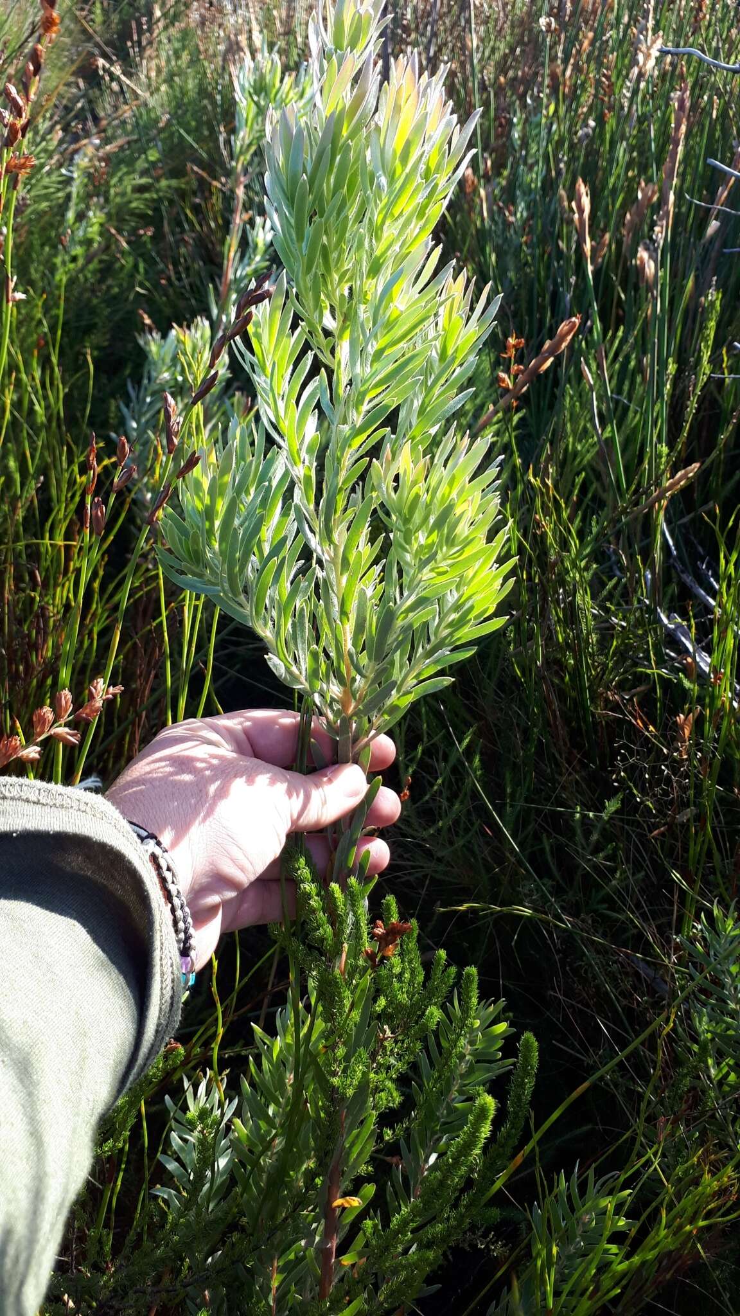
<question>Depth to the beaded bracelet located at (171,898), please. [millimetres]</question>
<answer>512</answer>
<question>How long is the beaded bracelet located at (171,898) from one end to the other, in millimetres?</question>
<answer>67</answer>
